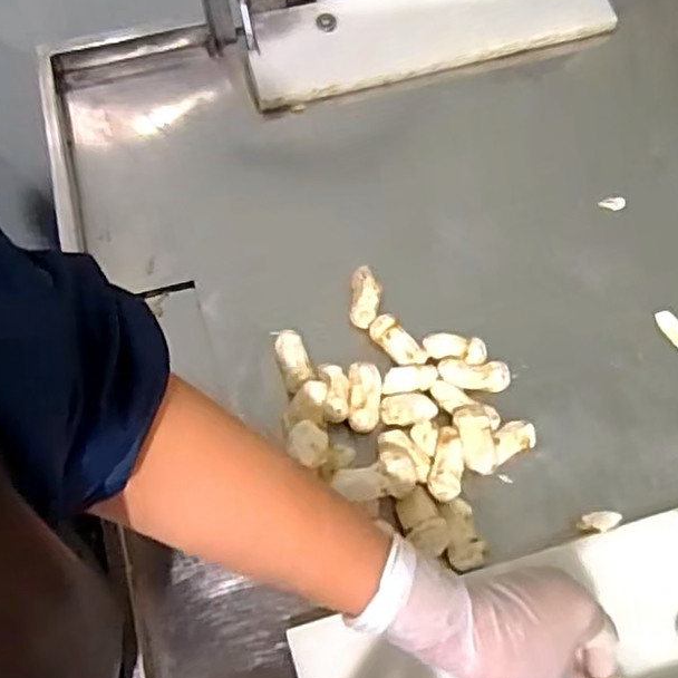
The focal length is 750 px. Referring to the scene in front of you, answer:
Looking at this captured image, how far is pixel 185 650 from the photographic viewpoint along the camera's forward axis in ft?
1.575

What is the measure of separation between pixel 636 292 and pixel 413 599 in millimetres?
314

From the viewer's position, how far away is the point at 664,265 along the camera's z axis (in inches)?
22.24

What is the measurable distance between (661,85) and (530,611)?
0.452 meters

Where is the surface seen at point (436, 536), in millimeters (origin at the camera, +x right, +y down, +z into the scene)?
(62, 125, 479)

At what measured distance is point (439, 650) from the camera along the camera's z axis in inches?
14.56

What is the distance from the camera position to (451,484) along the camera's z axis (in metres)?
0.488

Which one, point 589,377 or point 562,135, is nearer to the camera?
point 589,377

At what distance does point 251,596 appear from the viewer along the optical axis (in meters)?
0.490

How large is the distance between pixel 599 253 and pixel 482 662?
33.0cm

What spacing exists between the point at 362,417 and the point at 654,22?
433 millimetres

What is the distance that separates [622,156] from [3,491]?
0.524 meters

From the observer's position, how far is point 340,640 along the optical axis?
1.536ft

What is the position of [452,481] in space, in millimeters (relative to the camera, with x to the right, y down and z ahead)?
(73, 92, 489)

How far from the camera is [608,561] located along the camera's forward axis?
48.3 centimetres

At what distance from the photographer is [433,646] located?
0.370 m

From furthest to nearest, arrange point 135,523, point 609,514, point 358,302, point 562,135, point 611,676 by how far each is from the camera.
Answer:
point 562,135 → point 358,302 → point 609,514 → point 611,676 → point 135,523

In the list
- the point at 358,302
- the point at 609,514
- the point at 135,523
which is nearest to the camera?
the point at 135,523

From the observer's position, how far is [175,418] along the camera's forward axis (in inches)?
13.79

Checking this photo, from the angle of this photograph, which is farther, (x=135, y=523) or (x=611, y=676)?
(x=611, y=676)

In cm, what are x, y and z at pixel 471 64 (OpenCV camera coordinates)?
(11.3, -23.5, 63.4)

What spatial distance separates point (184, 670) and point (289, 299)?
260 mm

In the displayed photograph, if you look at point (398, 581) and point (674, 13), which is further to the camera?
point (674, 13)
